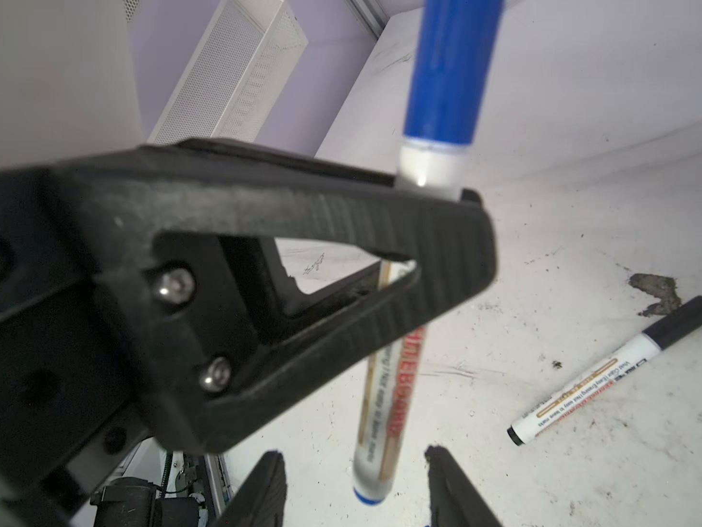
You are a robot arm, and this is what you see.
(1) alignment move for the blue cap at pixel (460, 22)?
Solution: 19 millimeters right, 99 millimeters up
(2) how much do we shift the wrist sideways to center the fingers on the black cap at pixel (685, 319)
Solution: 196 millimeters right
